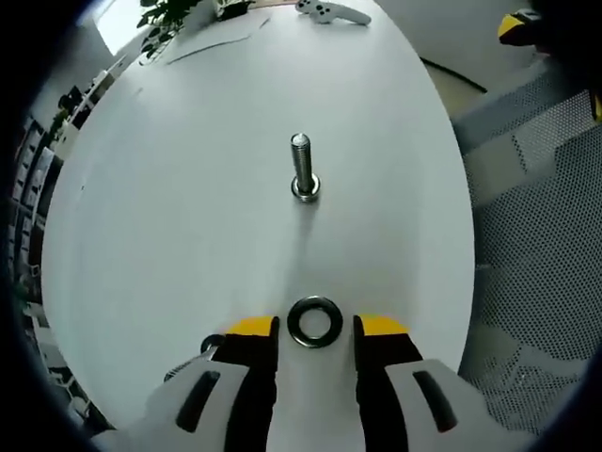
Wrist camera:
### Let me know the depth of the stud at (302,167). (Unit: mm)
About 107 millimetres.

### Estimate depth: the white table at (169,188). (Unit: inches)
It's about 6.1 inches away.

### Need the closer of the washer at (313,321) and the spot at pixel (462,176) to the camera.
The washer at (313,321), I think.

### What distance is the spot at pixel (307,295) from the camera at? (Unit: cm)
It's about 13.1 centimetres away.

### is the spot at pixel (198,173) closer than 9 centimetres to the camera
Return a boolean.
false

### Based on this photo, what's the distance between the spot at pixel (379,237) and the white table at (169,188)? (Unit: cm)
Approximately 19.5 centimetres.

